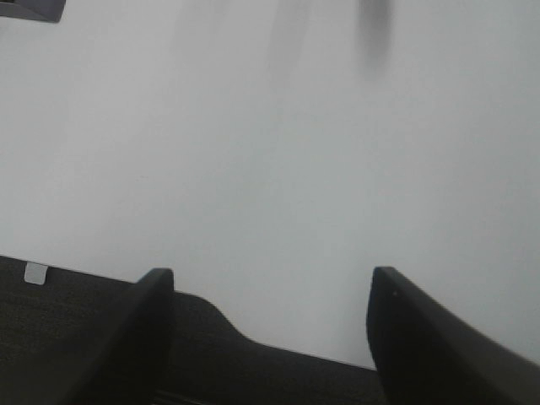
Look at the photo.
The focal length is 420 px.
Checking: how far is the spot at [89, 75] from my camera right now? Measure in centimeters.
about 42.1 cm
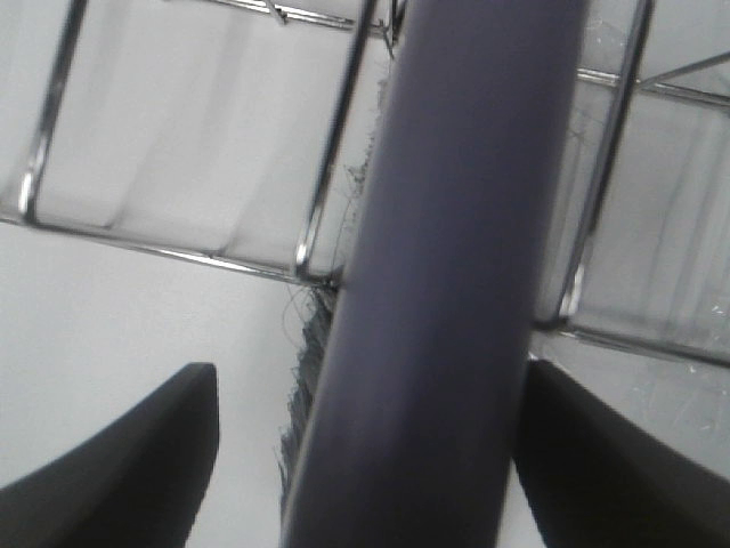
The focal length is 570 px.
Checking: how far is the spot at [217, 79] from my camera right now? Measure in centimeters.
about 18.0 cm
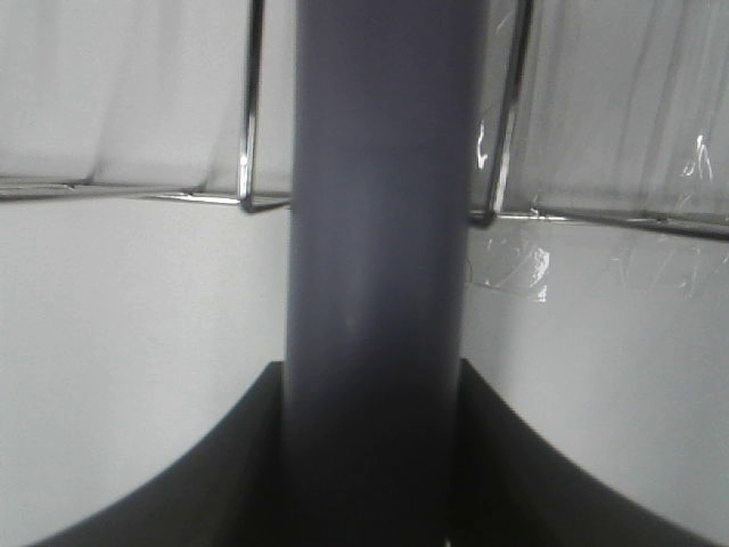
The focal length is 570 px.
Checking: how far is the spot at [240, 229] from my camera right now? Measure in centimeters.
about 18.8 cm
